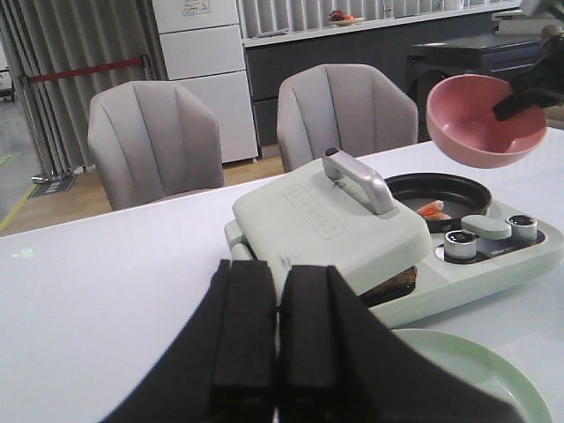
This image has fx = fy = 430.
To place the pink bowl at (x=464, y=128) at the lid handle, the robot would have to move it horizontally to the left in the image.
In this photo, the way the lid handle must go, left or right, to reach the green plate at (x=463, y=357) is right.
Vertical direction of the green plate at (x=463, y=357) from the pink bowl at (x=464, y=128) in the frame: down
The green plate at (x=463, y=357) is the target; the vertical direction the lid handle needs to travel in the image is down.
